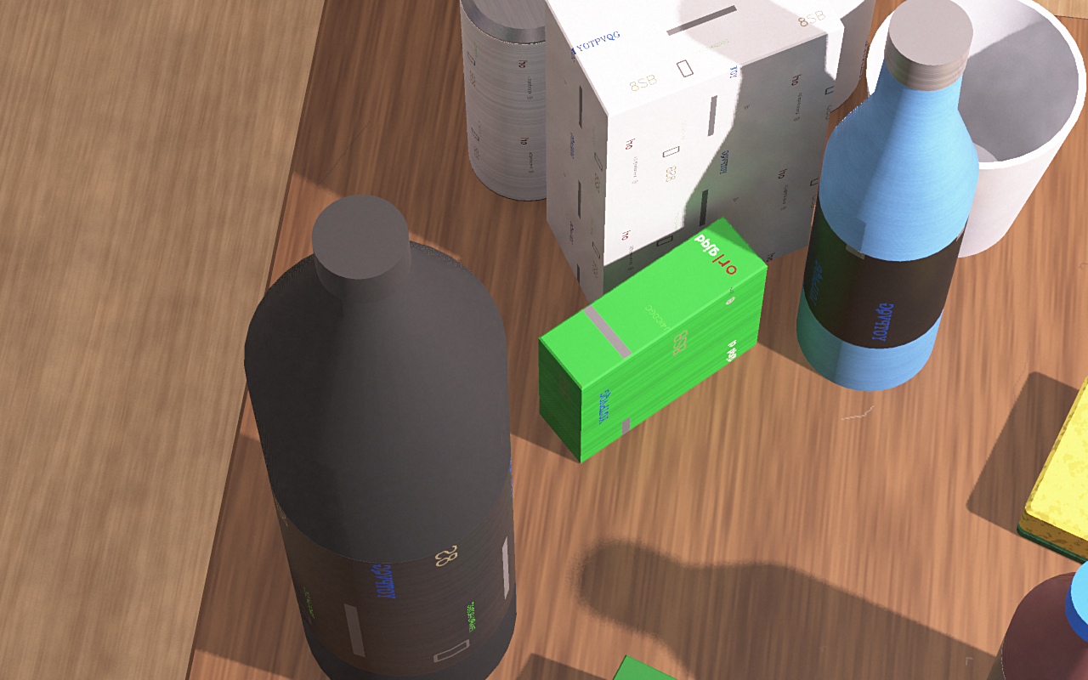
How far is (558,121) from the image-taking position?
1094 mm

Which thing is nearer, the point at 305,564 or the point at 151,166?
the point at 305,564

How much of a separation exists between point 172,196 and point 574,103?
42.57 inches

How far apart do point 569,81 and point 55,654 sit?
997mm

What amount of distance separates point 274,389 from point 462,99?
0.36 meters

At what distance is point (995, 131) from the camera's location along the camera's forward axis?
1189 mm

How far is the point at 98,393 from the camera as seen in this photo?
2.02 meters

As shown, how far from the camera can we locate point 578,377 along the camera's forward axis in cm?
107.6

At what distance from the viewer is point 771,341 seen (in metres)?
1.16

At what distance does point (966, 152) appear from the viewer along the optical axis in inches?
40.24

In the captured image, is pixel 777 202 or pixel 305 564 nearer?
pixel 305 564

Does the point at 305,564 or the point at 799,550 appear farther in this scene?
the point at 799,550

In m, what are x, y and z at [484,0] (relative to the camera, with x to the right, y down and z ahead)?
(-0.024, -0.137, 1.084)

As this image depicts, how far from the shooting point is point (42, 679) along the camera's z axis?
1914 mm

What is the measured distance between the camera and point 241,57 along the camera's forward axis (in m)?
2.15

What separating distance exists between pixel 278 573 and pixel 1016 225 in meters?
0.36

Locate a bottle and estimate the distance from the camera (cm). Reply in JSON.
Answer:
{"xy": [388, 450], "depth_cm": 87.6}

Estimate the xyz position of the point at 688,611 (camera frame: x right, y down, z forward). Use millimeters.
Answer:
(59, 111, 1106)
